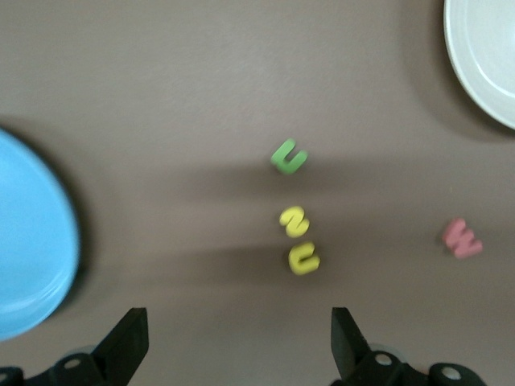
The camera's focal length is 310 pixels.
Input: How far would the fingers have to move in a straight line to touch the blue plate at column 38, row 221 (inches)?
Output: 8.5 inches
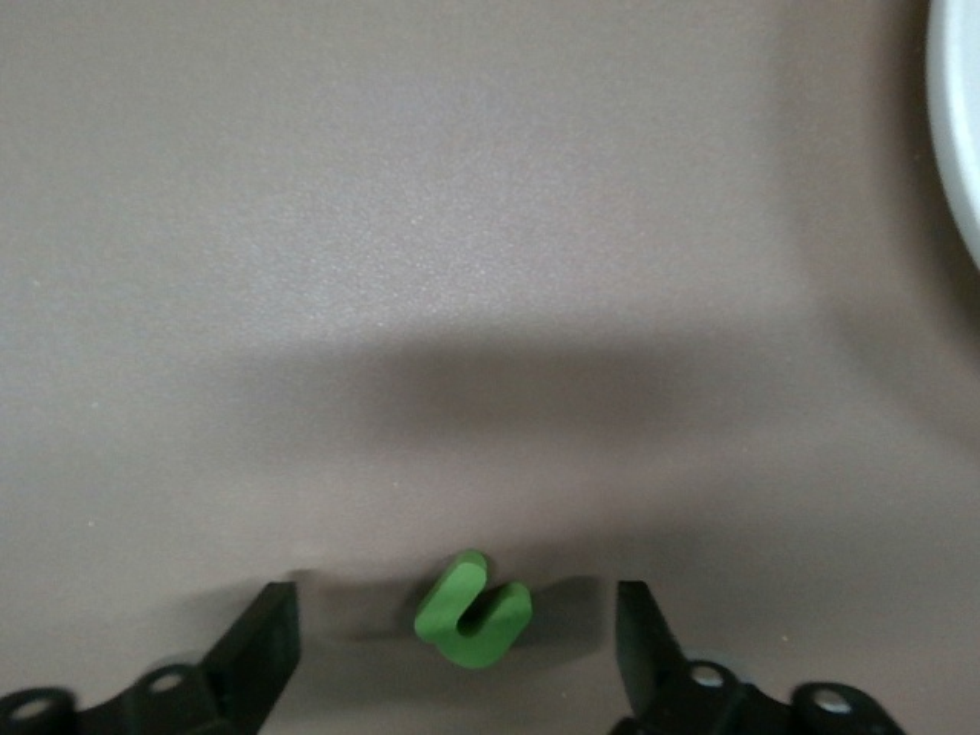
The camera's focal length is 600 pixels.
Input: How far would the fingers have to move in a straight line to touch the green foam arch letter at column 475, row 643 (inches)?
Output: 0.7 inches
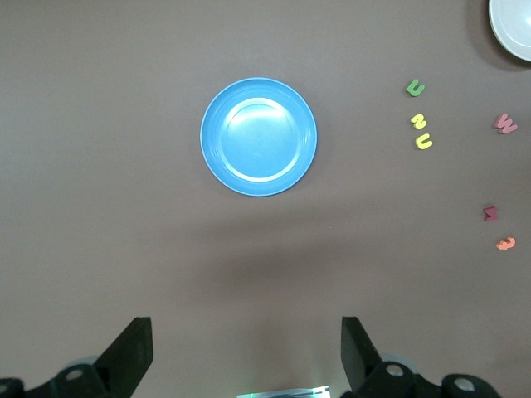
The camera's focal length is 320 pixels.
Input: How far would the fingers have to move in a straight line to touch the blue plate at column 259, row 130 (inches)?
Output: 17.2 inches
